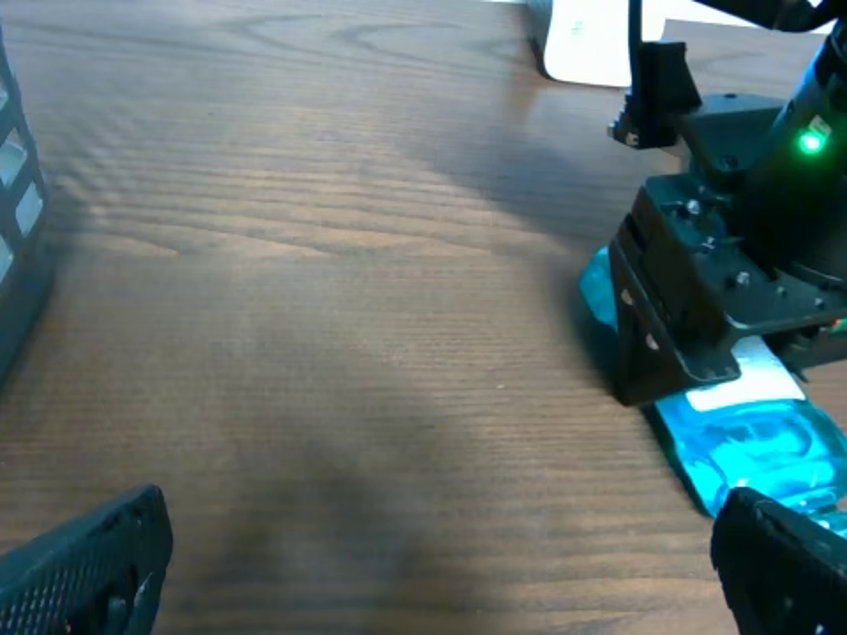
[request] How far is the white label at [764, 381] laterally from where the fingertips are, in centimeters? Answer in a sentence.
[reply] Relative to the jaws, the side-to-side position of the white label at [764, 381] is 11.9cm right.
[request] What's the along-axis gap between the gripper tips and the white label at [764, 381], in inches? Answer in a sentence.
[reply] The gripper's remaining advance to be level with the white label at [764, 381] is 4.1in.
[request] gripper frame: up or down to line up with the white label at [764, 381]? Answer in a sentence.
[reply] In gripper coordinates, pointing straight at the white label at [764, 381] requires the gripper to move down.
